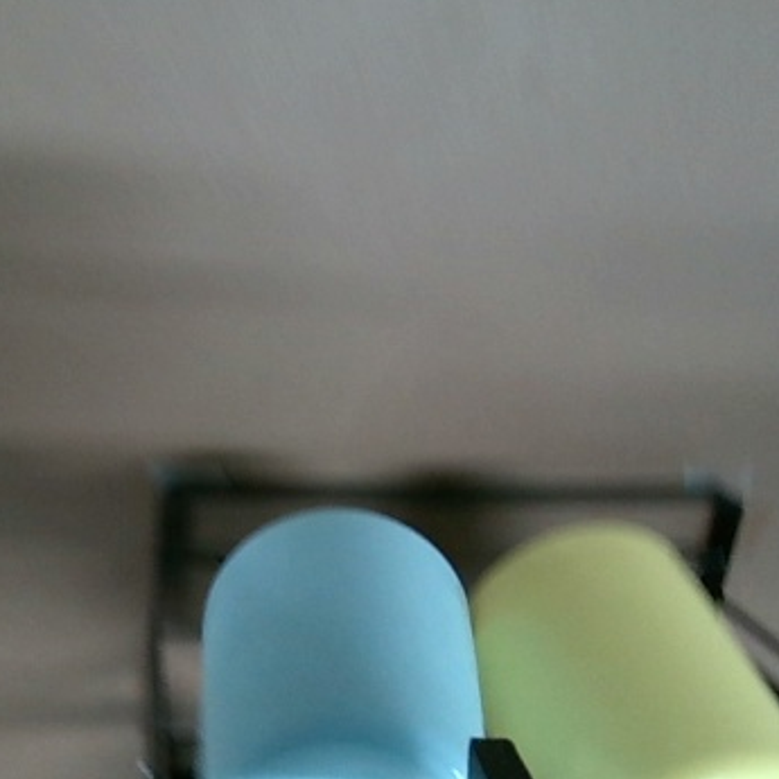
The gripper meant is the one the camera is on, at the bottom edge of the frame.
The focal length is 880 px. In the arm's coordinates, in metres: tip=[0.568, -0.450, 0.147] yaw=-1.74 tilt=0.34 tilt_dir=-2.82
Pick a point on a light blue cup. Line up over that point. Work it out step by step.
Light blue cup: at (339, 667)
Where the gripper would land: (164, 442)
Error right in the image ≈ 0.029 m
Error up in the image ≈ 0.005 m (measured parallel to the ground, though from here the point appears below the landing spot)
Image right, in the arm's axes = (cos(yaw), sin(yaw)) = (cos(-1.74), sin(-1.74)) = (-0.168, -0.986)
Image up, in the arm's axes = (-sin(yaw), cos(yaw)) = (0.986, -0.168)
Move = error right × image right + error up × image up = 0.029 × (-0.168, -0.986) + 0.005 × (0.986, -0.168) = (0.000, -0.029) m
Target = tip + move = (0.568, -0.450) + (0.000, -0.029) = (0.568, -0.479) m
Distance to move = √(0.000² + (-0.029)²) = 0.029 m
Lined up already (within 0.02 m)? 0.029 ≥ 0.02, so no
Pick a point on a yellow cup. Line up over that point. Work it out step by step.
Yellow cup: at (651, 732)
Where the gripper would land: (164, 442)
Error right in the image ≈ 0.092 m
Error up in the image ≈ -0.012 m
Image right, in the arm's axes = (cos(yaw), sin(yaw)) = (cos(-1.74), sin(-1.74)) = (-0.168, -0.986)
Image up, in the arm's axes = (-sin(yaw), cos(yaw)) = (0.986, -0.168)
Move = error right × image right + error up × image up = 0.092 × (-0.168, -0.986) + (-0.012) × (0.986, -0.168) = (-0.027, -0.089) m
Target = tip + move = (0.568, -0.450) + (-0.027, -0.089) = (0.541, -0.539) m
Distance to move = √((-0.027)² + (-0.089)²) = 0.093 m
Lined up already (within 0.02 m)? 0.093 ≥ 0.02, so no
